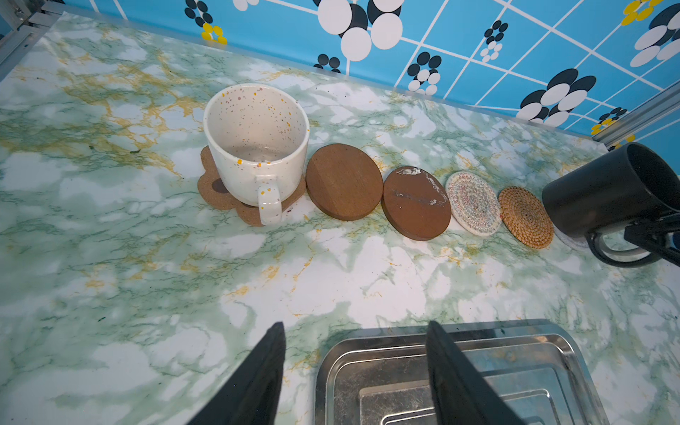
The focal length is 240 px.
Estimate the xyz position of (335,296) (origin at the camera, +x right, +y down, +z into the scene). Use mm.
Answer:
(-21, 103, 266)

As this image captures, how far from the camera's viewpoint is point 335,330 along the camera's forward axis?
0.25m

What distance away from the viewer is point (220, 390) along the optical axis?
6.1 cm

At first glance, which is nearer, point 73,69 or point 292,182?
point 292,182

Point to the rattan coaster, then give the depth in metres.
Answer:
(526, 217), 0.404 metres

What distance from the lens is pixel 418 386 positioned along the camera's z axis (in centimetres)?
25.0

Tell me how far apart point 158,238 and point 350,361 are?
227 millimetres

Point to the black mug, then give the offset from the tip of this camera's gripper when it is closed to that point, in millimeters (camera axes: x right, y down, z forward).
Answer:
(606, 191), offset (296, -56, 184)

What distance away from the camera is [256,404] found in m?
0.07

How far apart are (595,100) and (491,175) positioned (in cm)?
39.4

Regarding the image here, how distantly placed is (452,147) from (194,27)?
482 millimetres

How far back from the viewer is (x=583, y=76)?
51.3cm

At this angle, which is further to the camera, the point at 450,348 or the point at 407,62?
the point at 407,62

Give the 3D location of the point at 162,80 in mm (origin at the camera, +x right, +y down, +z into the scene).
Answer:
(-264, -148, 323)

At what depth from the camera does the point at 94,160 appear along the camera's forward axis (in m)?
0.26

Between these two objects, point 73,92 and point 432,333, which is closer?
point 432,333

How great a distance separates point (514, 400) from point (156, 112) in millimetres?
537

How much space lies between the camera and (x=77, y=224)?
227 mm

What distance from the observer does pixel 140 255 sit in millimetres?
230
